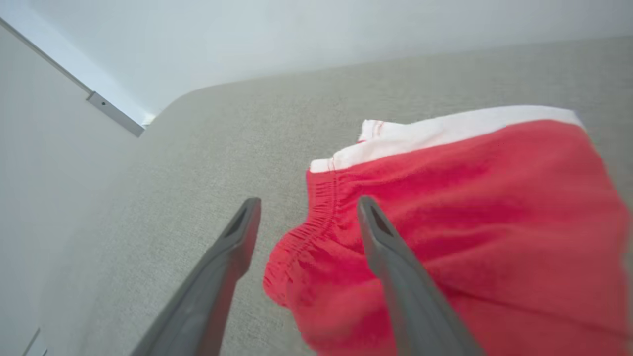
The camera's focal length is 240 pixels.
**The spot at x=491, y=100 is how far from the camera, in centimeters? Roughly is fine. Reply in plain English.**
The distance between the lens and the spot at x=491, y=100 is 20 centimeters.

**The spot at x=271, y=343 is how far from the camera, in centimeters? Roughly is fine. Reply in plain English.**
The distance between the lens and the spot at x=271, y=343 is 16 centimeters.

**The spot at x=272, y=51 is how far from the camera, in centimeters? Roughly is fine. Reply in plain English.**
The distance between the lens and the spot at x=272, y=51 is 50 centimeters.

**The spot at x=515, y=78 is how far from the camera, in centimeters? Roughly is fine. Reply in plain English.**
The distance between the lens and the spot at x=515, y=78 is 20 centimeters.

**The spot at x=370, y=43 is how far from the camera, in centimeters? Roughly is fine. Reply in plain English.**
The distance between the lens and the spot at x=370, y=43 is 42 centimeters.

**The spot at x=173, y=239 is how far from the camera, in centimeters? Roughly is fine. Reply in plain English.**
The distance between the lens and the spot at x=173, y=239 is 26 centimeters.

